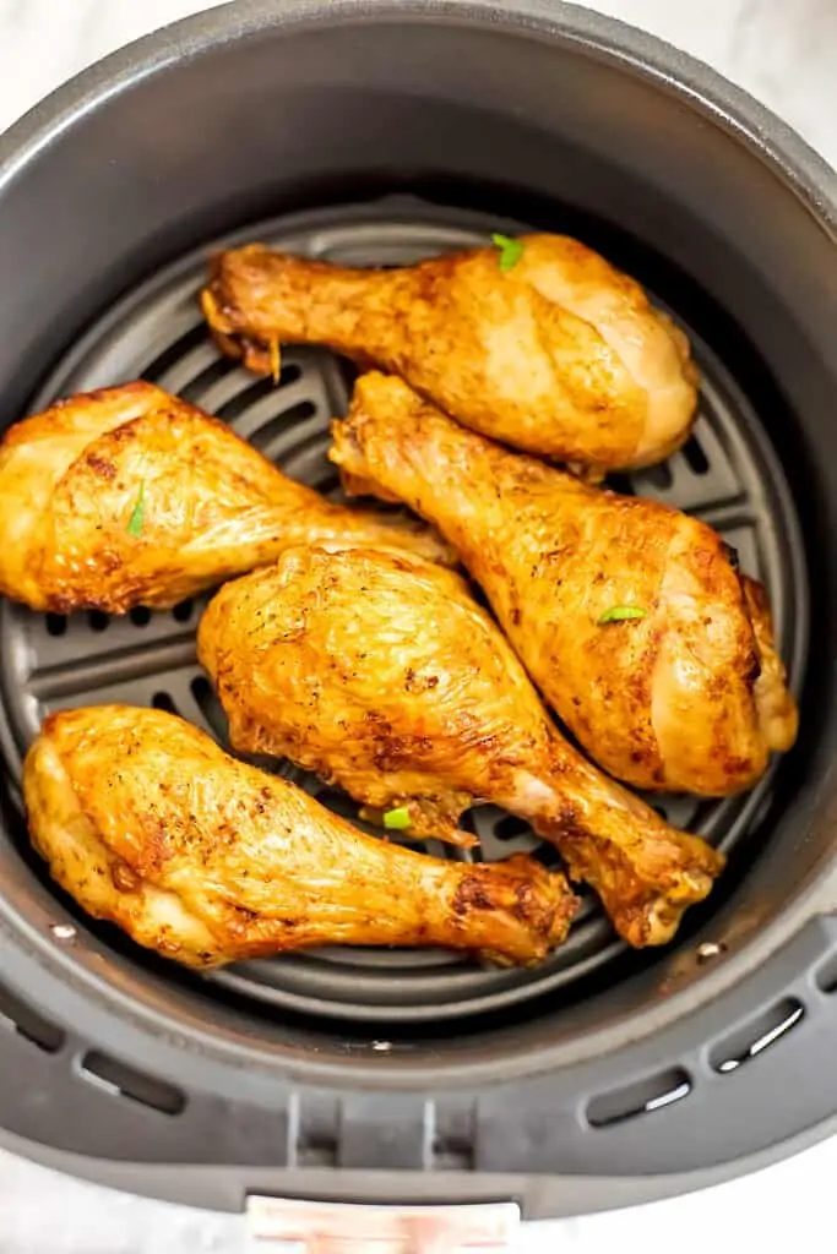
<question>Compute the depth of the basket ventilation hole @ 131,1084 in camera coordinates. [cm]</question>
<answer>45.3</answer>
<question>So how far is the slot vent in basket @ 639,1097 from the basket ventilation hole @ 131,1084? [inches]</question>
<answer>4.1</answer>
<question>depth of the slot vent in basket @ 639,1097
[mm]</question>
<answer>450</answer>
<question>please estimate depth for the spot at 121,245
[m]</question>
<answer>0.544</answer>
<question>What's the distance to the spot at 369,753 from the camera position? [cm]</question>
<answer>50.5</answer>
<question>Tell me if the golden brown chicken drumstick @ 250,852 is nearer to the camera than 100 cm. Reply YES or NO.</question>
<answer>YES</answer>
